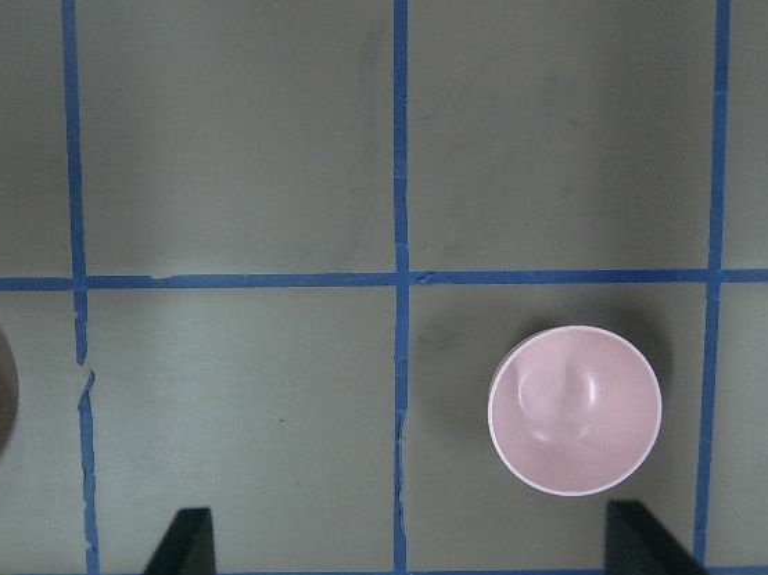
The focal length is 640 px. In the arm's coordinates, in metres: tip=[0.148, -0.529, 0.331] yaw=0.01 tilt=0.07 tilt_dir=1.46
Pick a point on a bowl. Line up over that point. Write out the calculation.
Bowl: at (574, 403)
Spot straight below the gripper: (374, 349)
Offset right in the image ≈ 0.152 m
Offset up in the image ≈ -0.045 m
Image right, in the arm's axes = (cos(yaw), sin(yaw)) = (cos(0.01), sin(0.01)) = (1.000, 0.010)
Image up, in the arm's axes = (-sin(yaw), cos(yaw)) = (-0.010, 1.000)
Move = offset right · image right + offset up · image up = 0.152 · (1.000, 0.010) + (-0.045) · (-0.010, 1.000) = (0.152, -0.043) m
New position = tip + move = (0.148, -0.529) + (0.152, -0.043) = (0.300, -0.572) m
Length of the move = √(0.152² + (-0.043)²) = 0.158 m
Lined up already (within 0.02 m)? 0.158 ≥ 0.02, so no
